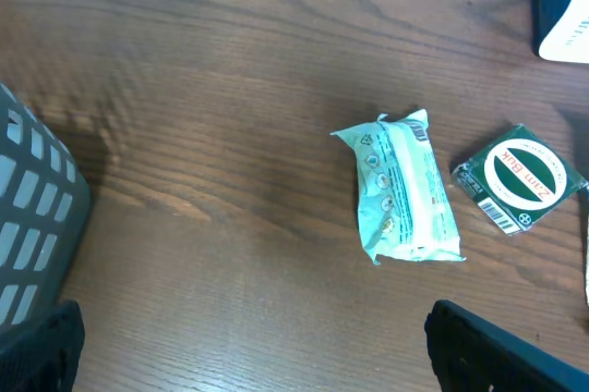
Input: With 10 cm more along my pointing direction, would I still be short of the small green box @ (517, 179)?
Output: Yes
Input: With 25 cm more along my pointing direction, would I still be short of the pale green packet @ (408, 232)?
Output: No
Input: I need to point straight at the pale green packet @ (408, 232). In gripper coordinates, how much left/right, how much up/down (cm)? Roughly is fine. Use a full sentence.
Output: In the gripper's frame, pointing the fingers straight at the pale green packet @ (408, 232) calls for a shift of 11 cm right and 6 cm down.
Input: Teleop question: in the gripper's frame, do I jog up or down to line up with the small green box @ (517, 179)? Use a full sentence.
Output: To aim directly at the small green box @ (517, 179), the end effector must shift, in its own frame, down.
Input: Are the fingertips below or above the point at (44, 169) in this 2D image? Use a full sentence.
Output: In the 2D image, the fingertips are below the point at (44, 169).
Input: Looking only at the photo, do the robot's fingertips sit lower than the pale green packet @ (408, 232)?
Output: Yes.
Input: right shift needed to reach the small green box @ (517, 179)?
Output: Yes
